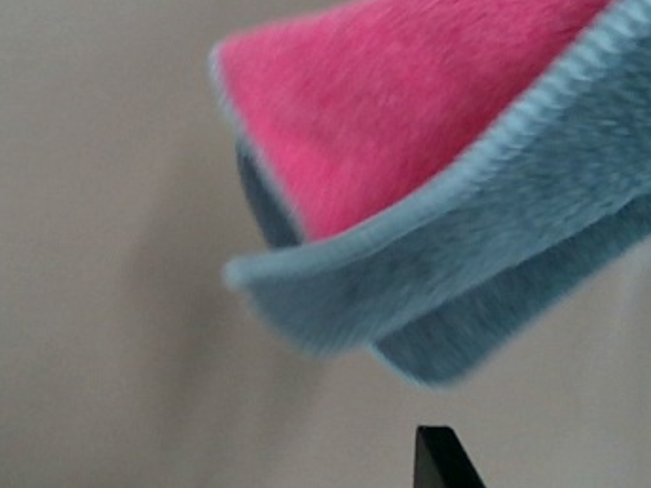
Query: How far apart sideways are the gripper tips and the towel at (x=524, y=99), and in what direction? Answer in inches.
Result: 3.1 to the right
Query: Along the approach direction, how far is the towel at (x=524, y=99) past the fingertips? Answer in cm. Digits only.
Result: 2.1
